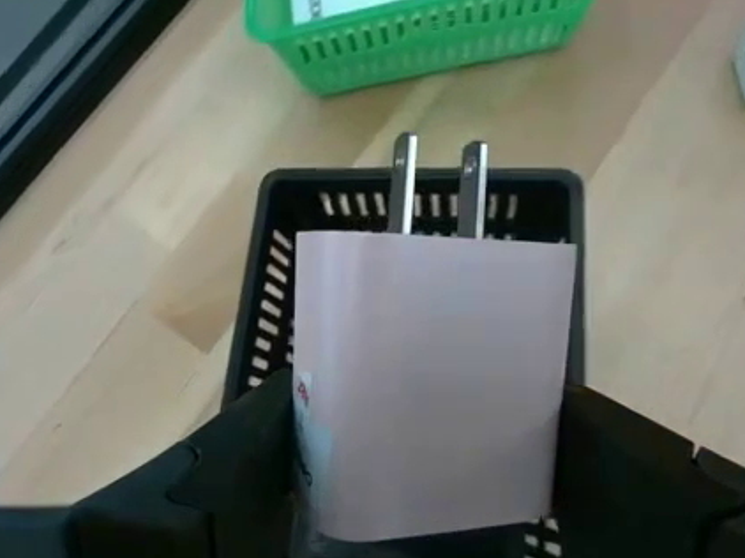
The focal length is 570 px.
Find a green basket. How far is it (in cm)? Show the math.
Location: (511, 16)
Edge pixels: (251, 34), (571, 34)
Apparent size = 571 − 251 = 320 px
Physical size ≈ 14.1 cm
Distance = focal length × physical size ÷ apparent size = 570 × 14.1 ÷ 320 = 25.1 cm
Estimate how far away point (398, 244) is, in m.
0.079
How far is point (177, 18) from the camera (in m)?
0.307
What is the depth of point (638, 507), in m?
0.071
